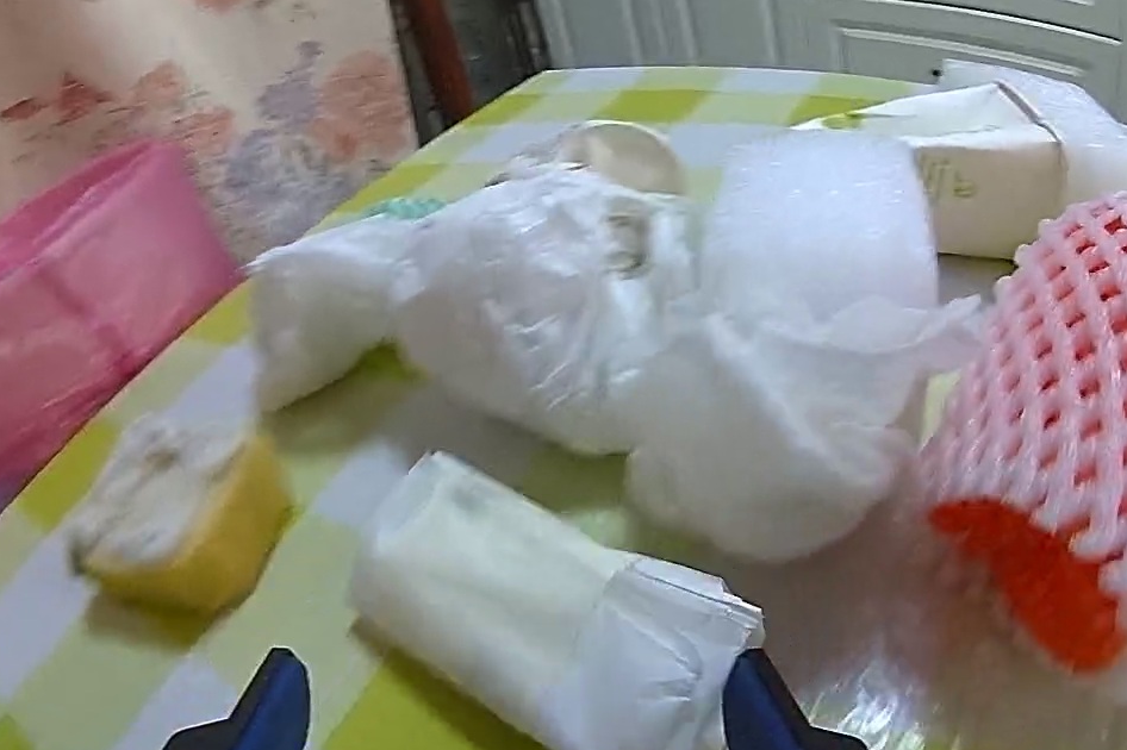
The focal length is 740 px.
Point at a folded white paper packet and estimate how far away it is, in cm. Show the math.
Position in the image: (553, 624)
Endpoints: (507, 722), (592, 540)
Span in the image = √((592 − 507)² + (722 − 540)²) = 201 px
True span ≈ 3.9 cm
Depth = focal length × true span / span in the image = 740 × 3.9 / 201 = 14.4 cm
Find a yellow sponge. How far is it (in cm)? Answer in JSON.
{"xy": [184, 517], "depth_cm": 18.7}
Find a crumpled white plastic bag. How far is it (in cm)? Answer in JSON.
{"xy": [577, 314], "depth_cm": 17.0}
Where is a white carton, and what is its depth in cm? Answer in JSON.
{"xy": [970, 172], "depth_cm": 18.1}
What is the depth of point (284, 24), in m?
0.56
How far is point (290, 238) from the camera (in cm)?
63.2
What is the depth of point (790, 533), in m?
0.13
